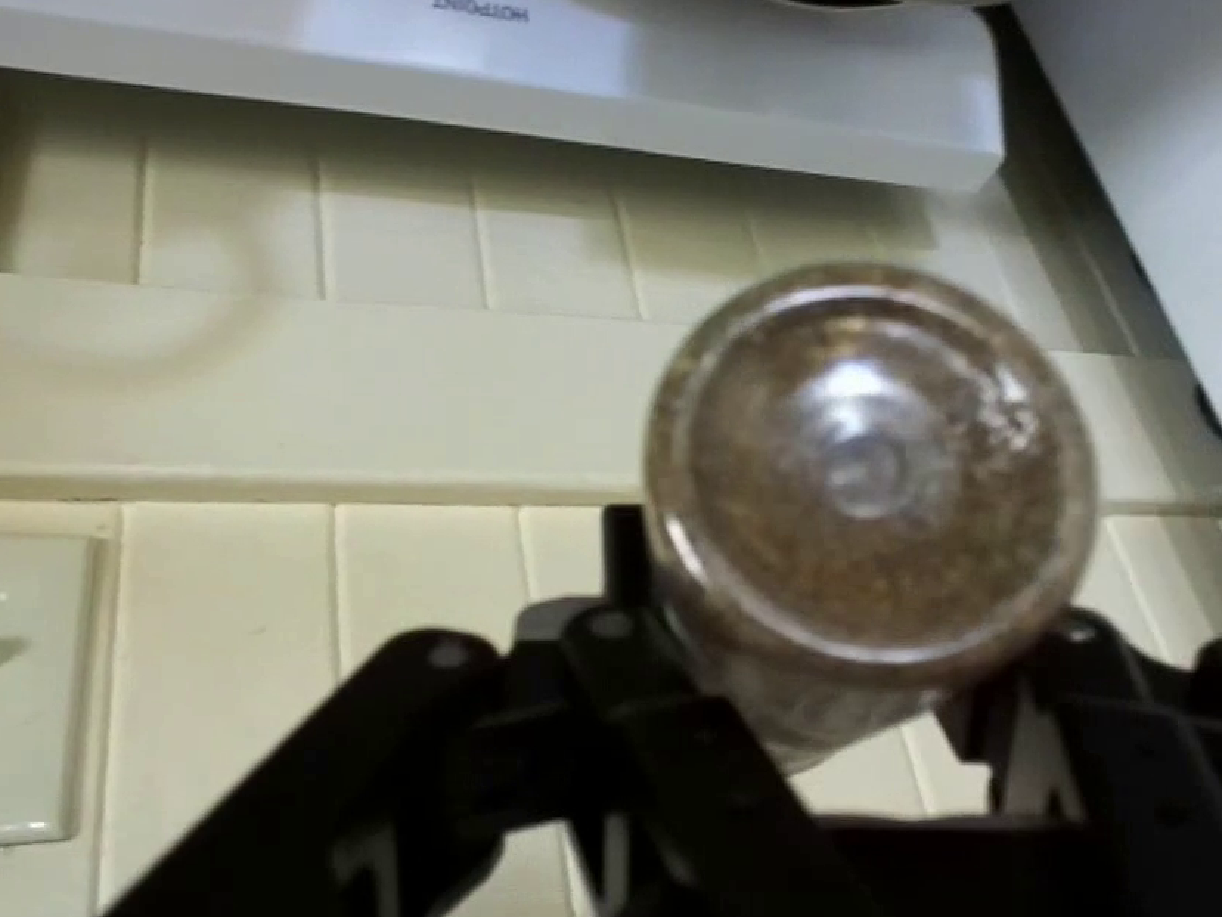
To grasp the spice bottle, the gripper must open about 5.0 centimeters.
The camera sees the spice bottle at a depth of 11.5 centimeters.
